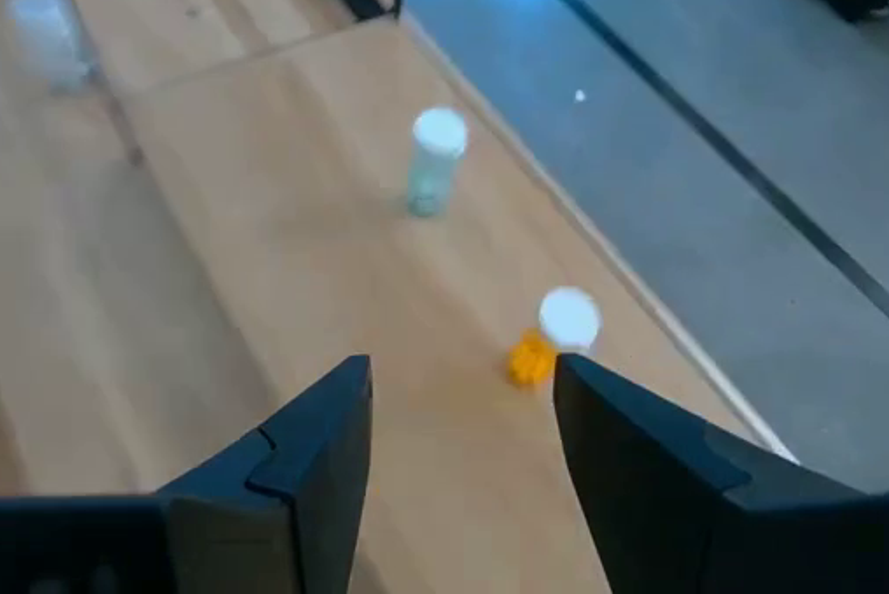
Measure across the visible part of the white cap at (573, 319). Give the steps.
Physical size ~ 2.7 cm
Edges: (539, 319), (601, 319)
Size in pixels = 601 - 539 = 62 px
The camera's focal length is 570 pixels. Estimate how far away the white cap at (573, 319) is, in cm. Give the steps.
Depth = focal length * physical size / size in pixels = 570 * 2.7 / 62 = 24.8 cm
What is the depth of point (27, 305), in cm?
31.7
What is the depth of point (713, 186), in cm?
169.3
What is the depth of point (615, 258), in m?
0.34
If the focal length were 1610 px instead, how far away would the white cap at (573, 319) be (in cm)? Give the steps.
Depth = focal length * physical size / size in pixels = 1610 * 2.7 / 62 = 70.1 cm
